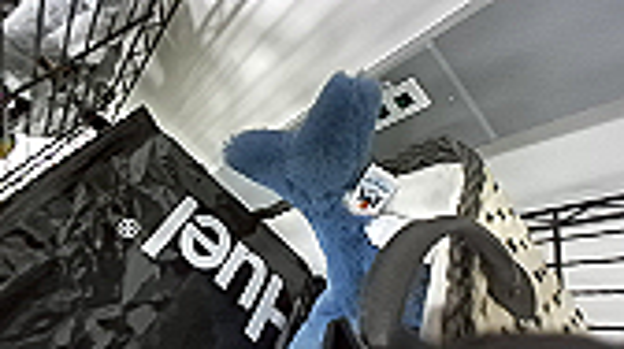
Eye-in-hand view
distance camera the surface at (198,295)
Answer: 28.2 cm
